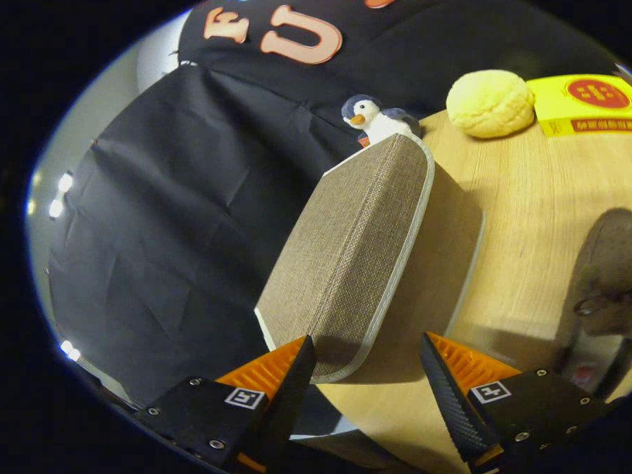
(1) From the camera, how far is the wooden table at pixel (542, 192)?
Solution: 179 millimetres
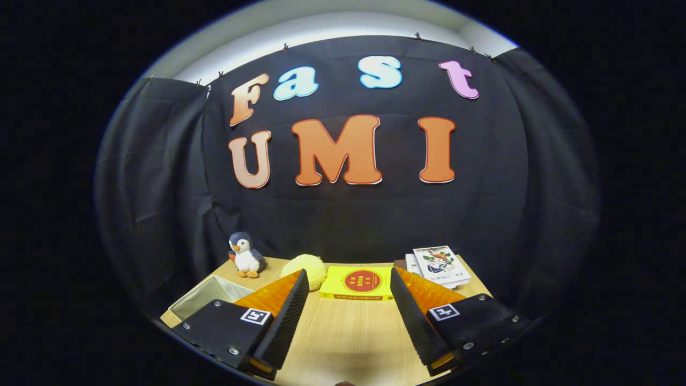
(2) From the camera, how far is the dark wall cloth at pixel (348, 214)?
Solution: 717 millimetres
